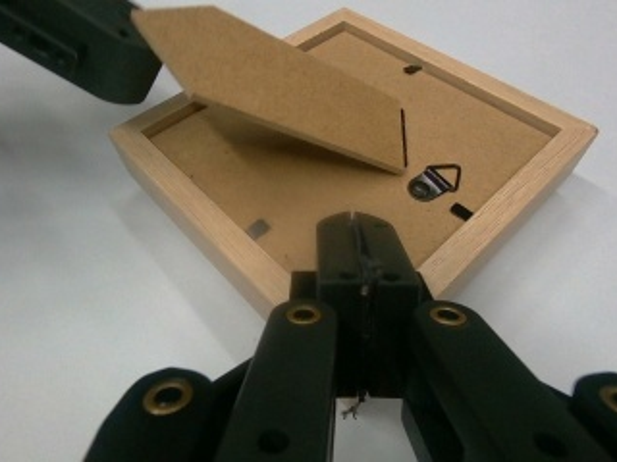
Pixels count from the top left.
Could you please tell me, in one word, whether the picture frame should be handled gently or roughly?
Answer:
Gently
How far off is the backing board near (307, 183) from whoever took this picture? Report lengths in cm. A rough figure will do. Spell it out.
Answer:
Thirteen centimetres.
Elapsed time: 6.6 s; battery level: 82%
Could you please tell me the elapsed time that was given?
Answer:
The elapsed time given is 6.6 s.
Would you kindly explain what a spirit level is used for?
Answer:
A spirit level is used to check whether a surface is perfectly horizontal or vertical.
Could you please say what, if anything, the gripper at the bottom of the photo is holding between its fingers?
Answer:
Nothing, its fingers are closed
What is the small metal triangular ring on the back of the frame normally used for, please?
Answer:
Hanging the frame on a wall
